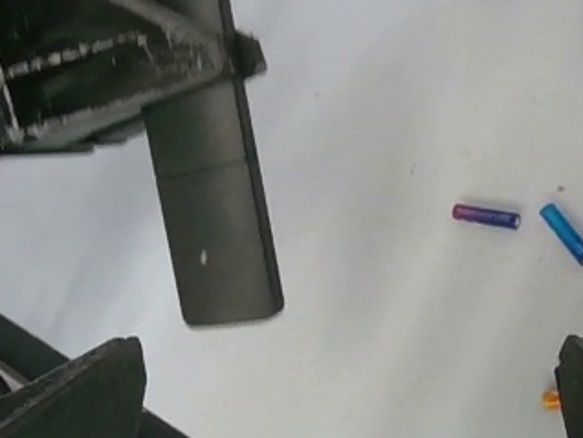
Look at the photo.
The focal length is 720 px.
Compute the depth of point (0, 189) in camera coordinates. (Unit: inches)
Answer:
29.7 inches from the camera.
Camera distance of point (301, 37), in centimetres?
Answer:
Estimated at 59.9 centimetres.
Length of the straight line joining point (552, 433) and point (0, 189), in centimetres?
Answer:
~59.6 centimetres
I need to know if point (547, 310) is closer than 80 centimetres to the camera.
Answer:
yes
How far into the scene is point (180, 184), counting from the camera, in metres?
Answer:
0.253 metres or so.
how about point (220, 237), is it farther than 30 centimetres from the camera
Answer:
no
